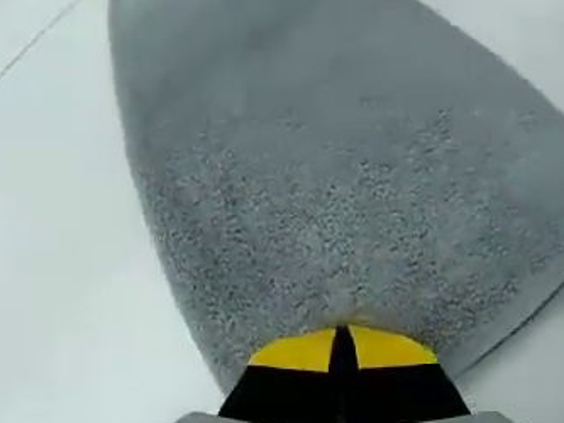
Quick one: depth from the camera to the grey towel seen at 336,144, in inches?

5.6

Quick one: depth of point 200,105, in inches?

6.8

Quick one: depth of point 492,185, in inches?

4.6

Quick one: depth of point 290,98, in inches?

6.2

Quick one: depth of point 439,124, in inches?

5.2

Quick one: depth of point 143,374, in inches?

5.5

